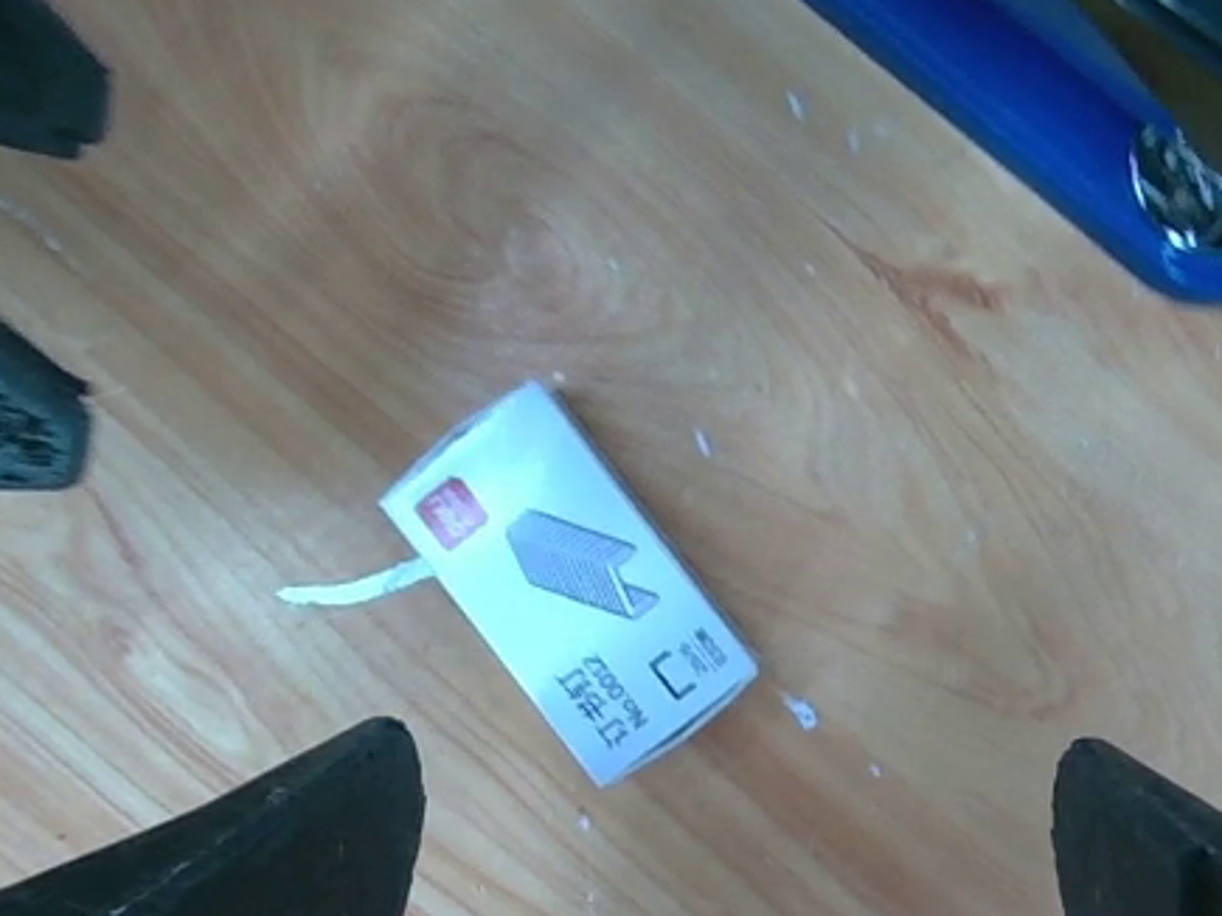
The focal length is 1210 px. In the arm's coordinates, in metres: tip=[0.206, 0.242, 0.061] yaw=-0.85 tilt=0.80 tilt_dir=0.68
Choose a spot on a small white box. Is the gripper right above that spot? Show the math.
Small white box: at (580, 599)
Where the gripper would land: (736, 711)
Offset right in the image: about -0.023 m
Offset up in the image: about 0.018 m
Image right, in the arm's axes = (cos(yaw), sin(yaw)) = (cos(-0.85), sin(-0.85)) = (0.660, -0.751)
Image up, in the arm's axes = (-sin(yaw), cos(yaw)) = (0.751, 0.660)
Move = offset right * image right + offset up * image up = -0.023 * (0.660, -0.751) + 0.018 * (0.751, 0.660) = (-0.002, 0.029) m
New position = tip + move = (0.206, 0.242) + (-0.002, 0.029) = (0.204, 0.271) m
Length of the move = sqrt((-0.002)^2 + 0.029^2) = 0.029 m
Lined up (within 0.02 m)? 0.029 >= 0.02, so no
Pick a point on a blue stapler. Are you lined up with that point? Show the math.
Blue stapler: at (1217, 88)
Where the gripper would land: (736, 711)
Offset right in the image: about 0.057 m
Offset up in the image: about 0.077 m
Image right, in the arm's axes = (cos(yaw), sin(yaw)) = (cos(-0.85), sin(-0.85)) = (0.660, -0.751)
Image up, in the arm's axes = (-sin(yaw), cos(yaw)) = (0.751, 0.660)
Move = offset right * image right + offset up * image up = 0.057 * (0.660, -0.751) + 0.077 * (0.751, 0.660) = (0.095, 0.008) m
New position = tip + move = (0.206, 0.242) + (0.095, 0.008) = (0.301, 0.250) m
Length of the move = sqrt(0.095^2 + 0.008^2) = 0.095 m
Lined up (within 0.02 m)? 0.095 >= 0.02, so no
